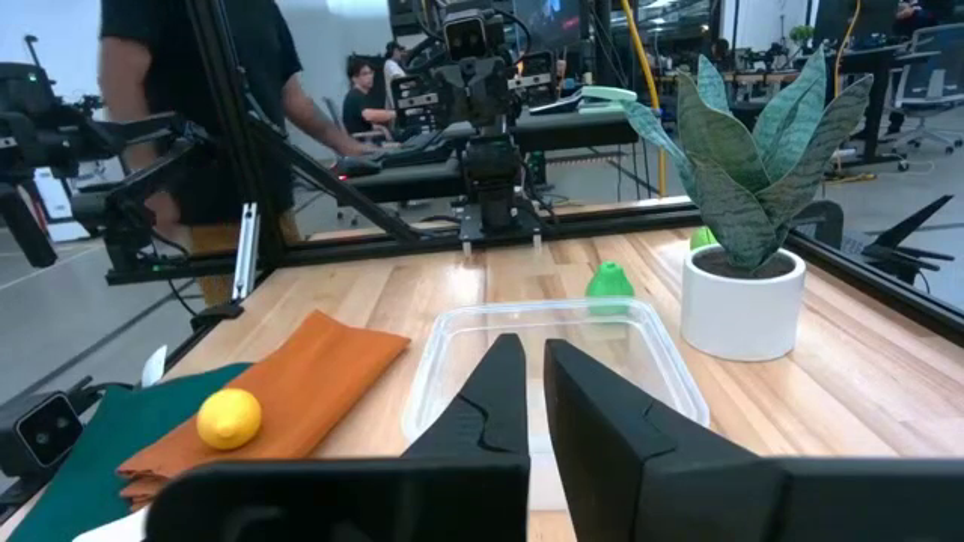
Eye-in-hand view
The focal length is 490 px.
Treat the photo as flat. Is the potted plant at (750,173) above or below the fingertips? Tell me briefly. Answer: The potted plant at (750,173) appears above the fingertips in the photo.
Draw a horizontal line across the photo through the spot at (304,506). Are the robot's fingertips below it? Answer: No.
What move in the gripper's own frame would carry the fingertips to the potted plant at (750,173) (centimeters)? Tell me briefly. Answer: 18.8 cm to the right, 0.1 cm up and 26.6 cm forward.
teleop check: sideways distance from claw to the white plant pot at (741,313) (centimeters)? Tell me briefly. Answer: Maybe 20.2 cm to the right.
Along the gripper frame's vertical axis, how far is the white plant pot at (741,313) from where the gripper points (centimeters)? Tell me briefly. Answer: Move 11.1 cm down.
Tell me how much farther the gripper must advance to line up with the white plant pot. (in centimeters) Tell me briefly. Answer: About 26.4 cm along the axis.
